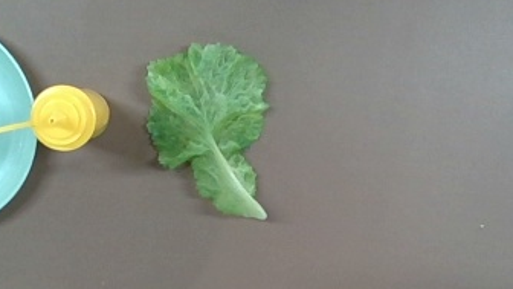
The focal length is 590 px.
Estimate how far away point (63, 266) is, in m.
0.597
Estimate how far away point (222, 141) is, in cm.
55.2
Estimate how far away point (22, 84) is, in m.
0.541
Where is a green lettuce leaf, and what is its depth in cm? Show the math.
Pixel: (208, 109)
Edges: (207, 45), (207, 198)
Size in the image = 198 - 45 = 153 px
Real size ≈ 14.1 cm
Depth = focal length × real size / size in the image = 590 × 14.1 / 153 = 54.4 cm
